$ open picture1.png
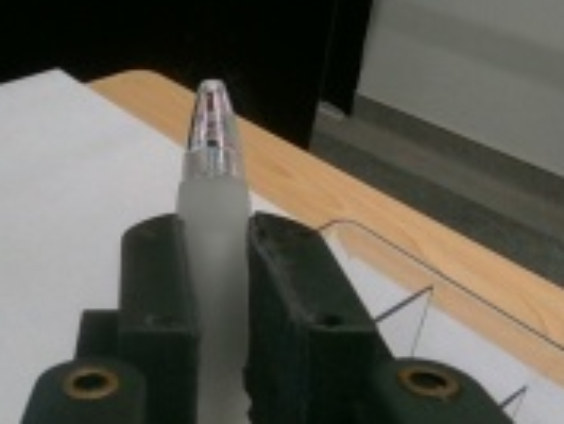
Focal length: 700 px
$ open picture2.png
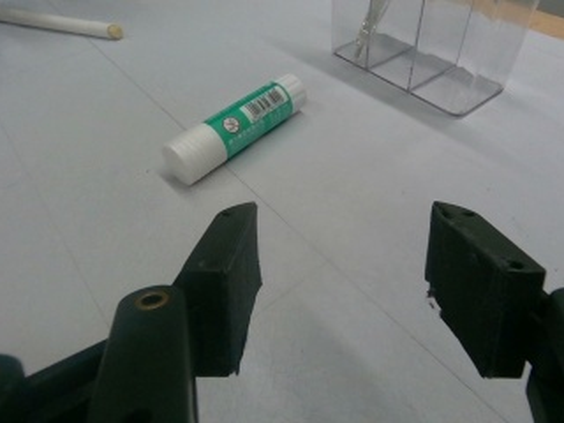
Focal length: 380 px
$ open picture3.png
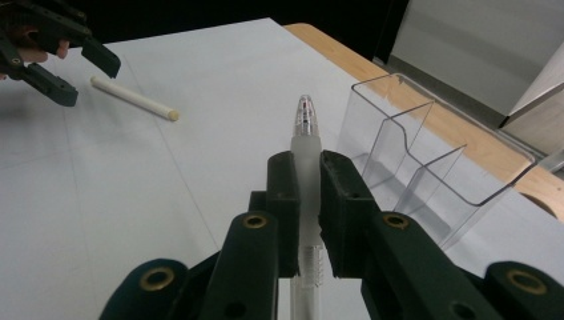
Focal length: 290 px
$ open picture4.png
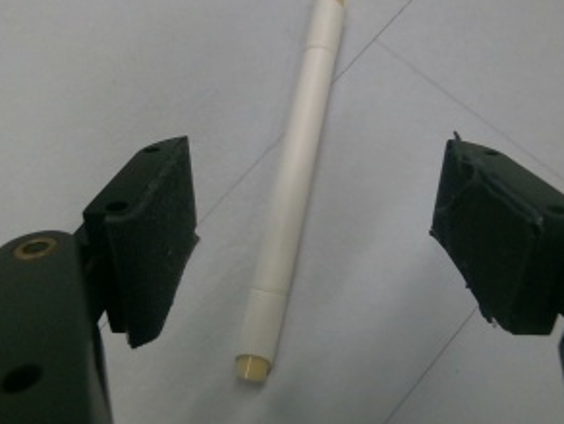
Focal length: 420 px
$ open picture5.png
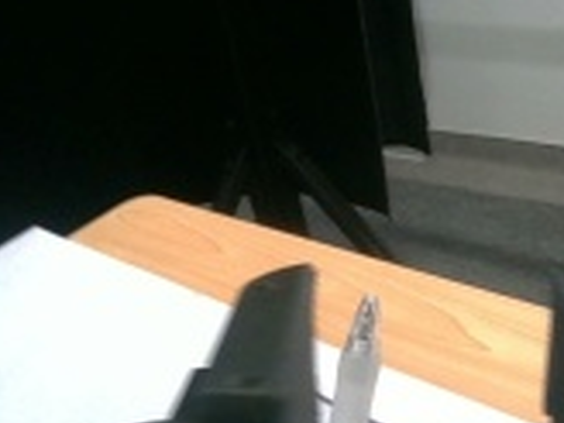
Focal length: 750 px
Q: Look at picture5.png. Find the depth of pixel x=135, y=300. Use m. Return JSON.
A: {"estimate_m": 0.48}
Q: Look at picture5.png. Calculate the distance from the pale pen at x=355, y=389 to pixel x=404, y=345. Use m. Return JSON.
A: {"estimate_m": 0.22}
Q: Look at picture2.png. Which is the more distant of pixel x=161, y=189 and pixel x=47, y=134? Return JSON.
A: {"estimate": "pixel x=47, y=134"}
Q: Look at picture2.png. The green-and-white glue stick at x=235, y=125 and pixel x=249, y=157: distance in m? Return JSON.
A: {"estimate_m": 0.02}
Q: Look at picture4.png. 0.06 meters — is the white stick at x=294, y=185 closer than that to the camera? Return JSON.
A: {"estimate": false}
